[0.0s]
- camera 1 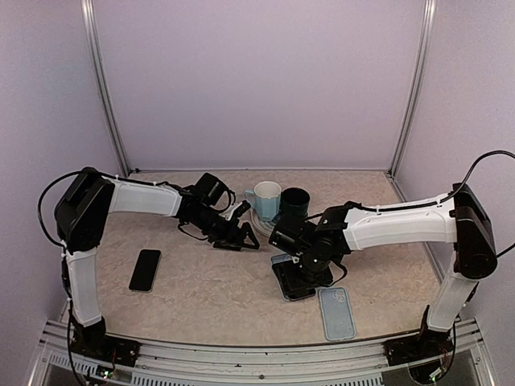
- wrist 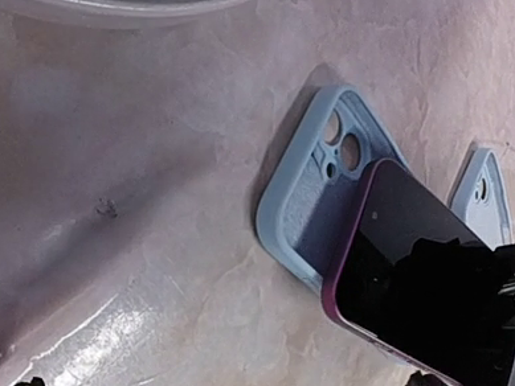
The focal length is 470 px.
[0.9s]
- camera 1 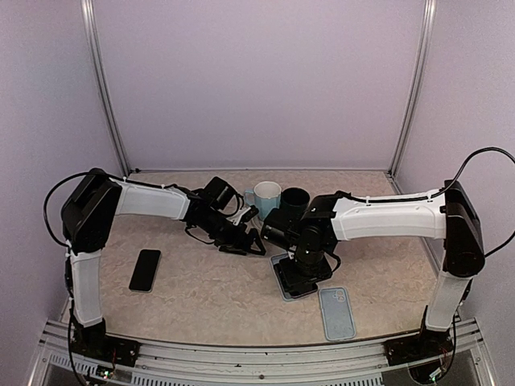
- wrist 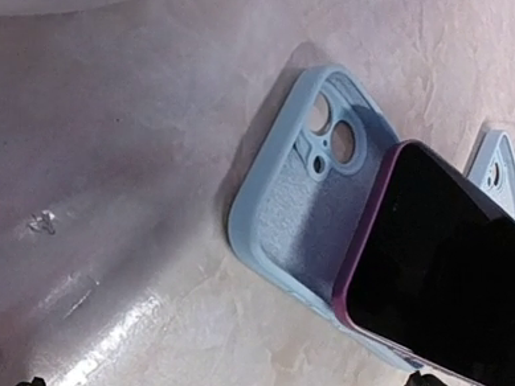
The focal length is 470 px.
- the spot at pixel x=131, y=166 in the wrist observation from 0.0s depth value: 12.9 centimetres
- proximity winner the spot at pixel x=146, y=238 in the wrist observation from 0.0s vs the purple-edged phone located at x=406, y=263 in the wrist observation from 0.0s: the spot at pixel x=146, y=238 in the wrist observation from 0.0s
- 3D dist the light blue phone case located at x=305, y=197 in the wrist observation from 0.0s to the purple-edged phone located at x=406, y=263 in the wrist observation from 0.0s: 5.5 centimetres
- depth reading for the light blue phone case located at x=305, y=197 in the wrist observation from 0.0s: 17.4 centimetres
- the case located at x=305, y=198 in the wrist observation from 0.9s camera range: 15.7 centimetres
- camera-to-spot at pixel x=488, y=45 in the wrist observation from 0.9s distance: 28.6 centimetres
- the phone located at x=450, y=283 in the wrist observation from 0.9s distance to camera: 16.6 centimetres
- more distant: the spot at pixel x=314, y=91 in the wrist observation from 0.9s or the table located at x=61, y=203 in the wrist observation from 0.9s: the spot at pixel x=314, y=91 in the wrist observation from 0.9s
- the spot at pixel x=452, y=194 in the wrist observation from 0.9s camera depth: 17.2 centimetres
